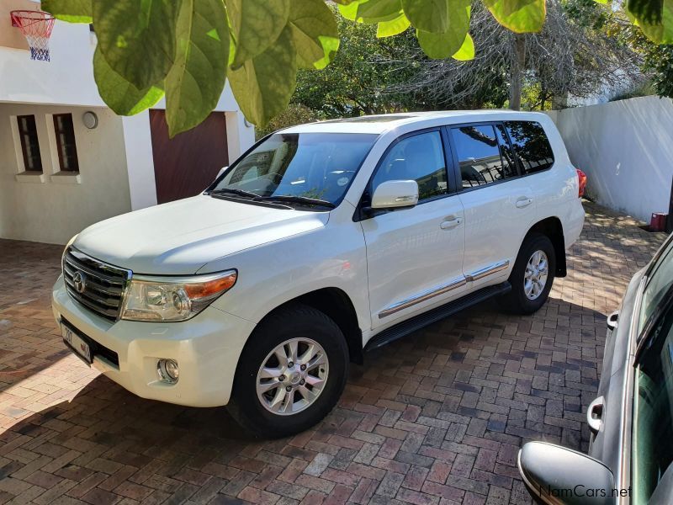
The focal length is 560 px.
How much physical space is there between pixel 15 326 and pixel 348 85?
15.8m

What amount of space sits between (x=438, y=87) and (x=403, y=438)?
44.6ft

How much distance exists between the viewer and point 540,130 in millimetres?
5543

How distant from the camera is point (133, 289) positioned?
314cm

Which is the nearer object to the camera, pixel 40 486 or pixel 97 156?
pixel 40 486

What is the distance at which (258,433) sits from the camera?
3.35 m

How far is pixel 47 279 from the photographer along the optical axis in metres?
7.38

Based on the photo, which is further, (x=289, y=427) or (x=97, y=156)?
(x=97, y=156)

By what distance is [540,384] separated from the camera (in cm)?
414

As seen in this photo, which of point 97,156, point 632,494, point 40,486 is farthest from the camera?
point 97,156

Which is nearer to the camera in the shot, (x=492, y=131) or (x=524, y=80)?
(x=492, y=131)

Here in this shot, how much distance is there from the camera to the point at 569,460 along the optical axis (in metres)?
1.65

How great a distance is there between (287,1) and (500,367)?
419 centimetres

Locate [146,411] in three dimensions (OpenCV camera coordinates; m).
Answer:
(-1.33, 1.12, 3.92)

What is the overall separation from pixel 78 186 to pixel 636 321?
28.4 feet

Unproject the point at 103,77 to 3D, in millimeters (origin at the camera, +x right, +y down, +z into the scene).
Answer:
(-275, -207, 660)

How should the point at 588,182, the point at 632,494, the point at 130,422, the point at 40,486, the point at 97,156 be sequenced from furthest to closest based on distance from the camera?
the point at 588,182
the point at 97,156
the point at 130,422
the point at 40,486
the point at 632,494

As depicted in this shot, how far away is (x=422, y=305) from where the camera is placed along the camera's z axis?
4195 mm

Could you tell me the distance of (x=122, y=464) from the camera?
3.30 meters

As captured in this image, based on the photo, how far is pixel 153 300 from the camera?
310cm

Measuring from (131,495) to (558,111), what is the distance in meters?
16.5

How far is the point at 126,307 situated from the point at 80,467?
100 centimetres

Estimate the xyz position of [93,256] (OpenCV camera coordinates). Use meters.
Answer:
(-1.51, 0.02, 3.47)
